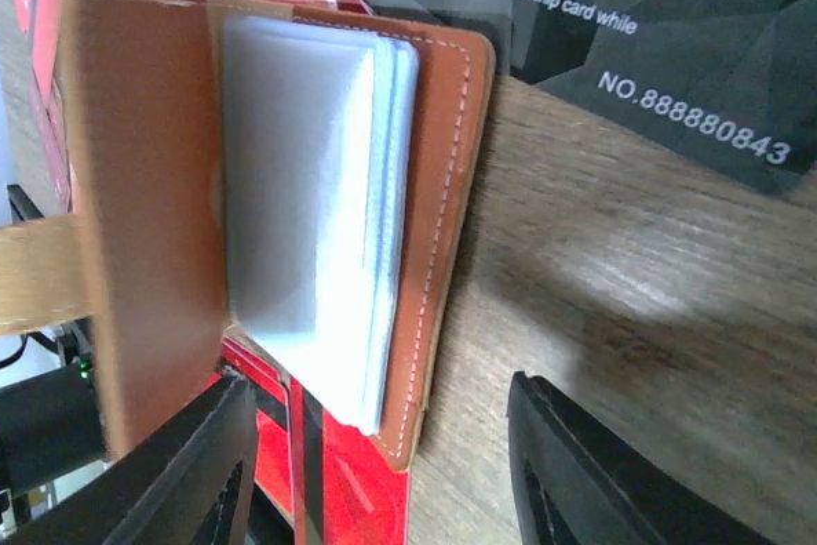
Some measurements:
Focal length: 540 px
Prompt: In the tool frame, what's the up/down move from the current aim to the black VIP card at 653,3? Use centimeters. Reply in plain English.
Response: Should be 6.6 centimeters up.

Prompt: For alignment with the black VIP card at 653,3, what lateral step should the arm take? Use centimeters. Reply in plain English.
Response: Just about 3.9 centimeters right.

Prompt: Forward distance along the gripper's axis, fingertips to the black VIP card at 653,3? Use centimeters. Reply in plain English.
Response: 1.1 centimeters along the approach axis.

